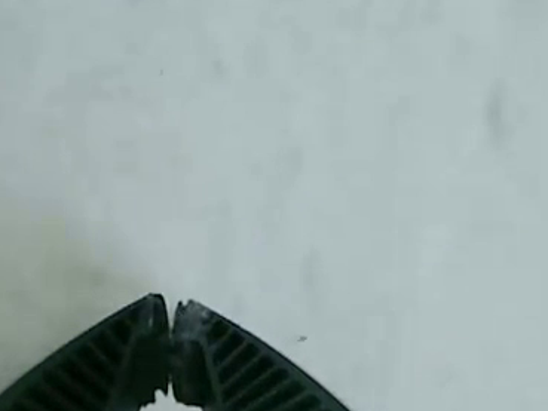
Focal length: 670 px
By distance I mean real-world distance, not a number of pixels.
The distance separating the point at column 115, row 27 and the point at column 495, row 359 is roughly 11.3 centimetres.
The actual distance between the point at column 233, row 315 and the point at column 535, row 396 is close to 7.5 centimetres.
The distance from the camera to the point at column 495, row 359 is 16.2 centimetres.
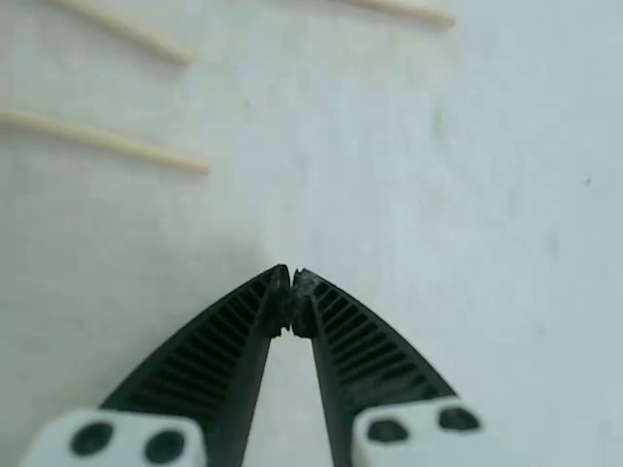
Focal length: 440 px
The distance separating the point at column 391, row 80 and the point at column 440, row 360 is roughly 10.0 centimetres.
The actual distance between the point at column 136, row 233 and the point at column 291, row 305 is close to 5.2 centimetres.
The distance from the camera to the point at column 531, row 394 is 16.4 centimetres.
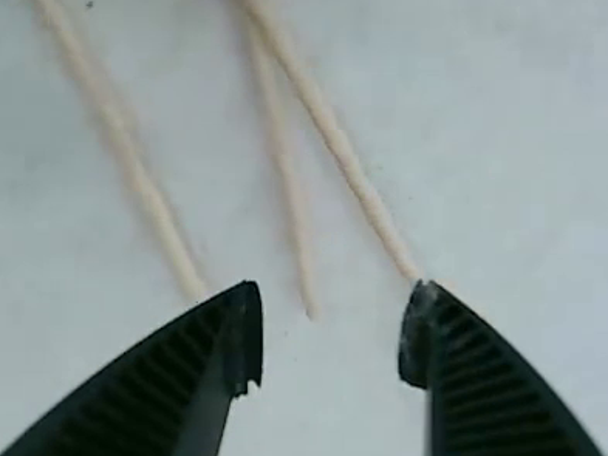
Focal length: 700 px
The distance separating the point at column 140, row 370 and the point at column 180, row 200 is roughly 9.8 centimetres.
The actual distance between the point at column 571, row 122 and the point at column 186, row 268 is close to 12.6 centimetres.
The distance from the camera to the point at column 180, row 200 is 19.7 centimetres.
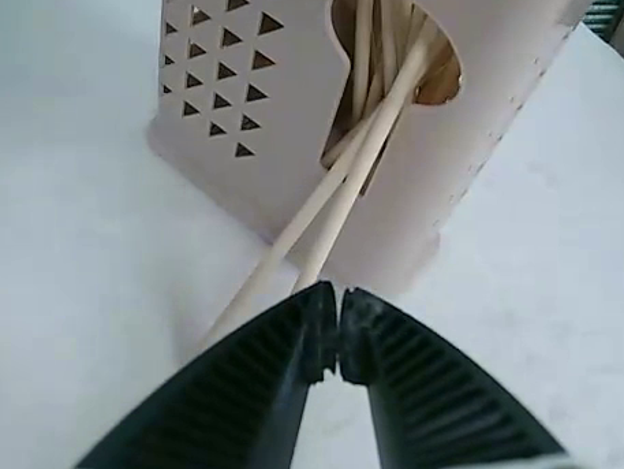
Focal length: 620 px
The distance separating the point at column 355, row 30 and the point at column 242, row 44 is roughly 4.4 centimetres.
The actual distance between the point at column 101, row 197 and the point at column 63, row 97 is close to 6.5 centimetres.
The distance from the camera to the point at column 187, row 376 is 10.4 centimetres.
